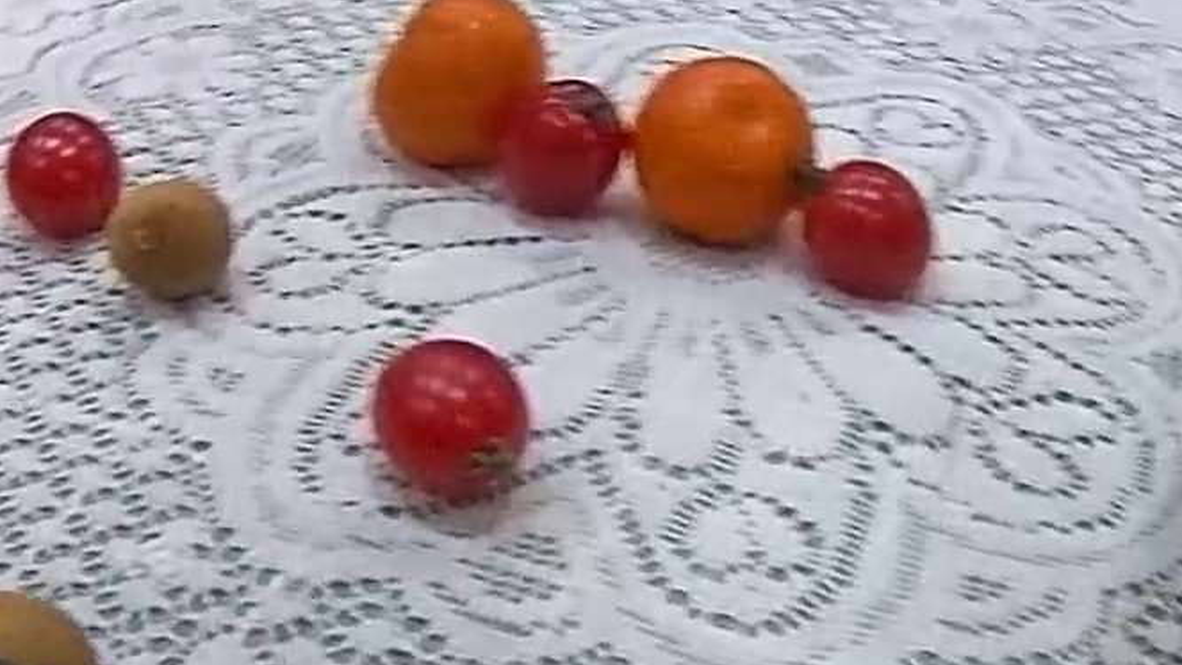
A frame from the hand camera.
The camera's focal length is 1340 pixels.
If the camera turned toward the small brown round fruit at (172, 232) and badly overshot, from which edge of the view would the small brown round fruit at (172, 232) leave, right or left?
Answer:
right
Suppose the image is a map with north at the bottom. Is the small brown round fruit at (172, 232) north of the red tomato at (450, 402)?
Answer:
no
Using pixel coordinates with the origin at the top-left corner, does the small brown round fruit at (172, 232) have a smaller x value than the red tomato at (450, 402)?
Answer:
yes
